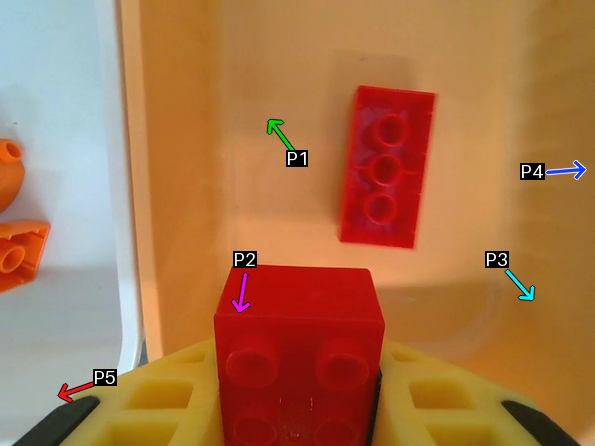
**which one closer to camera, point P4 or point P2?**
point P2

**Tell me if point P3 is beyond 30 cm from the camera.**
No

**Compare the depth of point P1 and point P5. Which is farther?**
point P5

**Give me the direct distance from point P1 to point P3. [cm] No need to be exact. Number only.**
14

